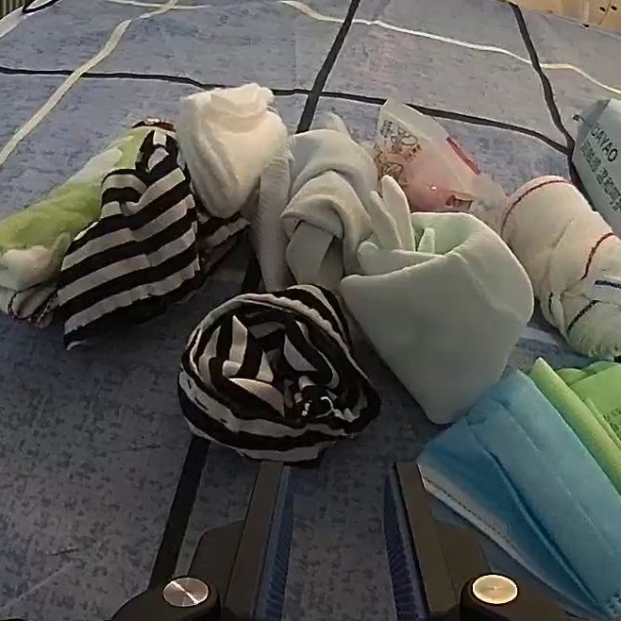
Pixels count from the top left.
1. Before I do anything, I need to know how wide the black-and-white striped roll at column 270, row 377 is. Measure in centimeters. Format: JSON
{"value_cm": 5.8}
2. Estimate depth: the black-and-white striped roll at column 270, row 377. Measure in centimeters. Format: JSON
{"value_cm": 18.0}
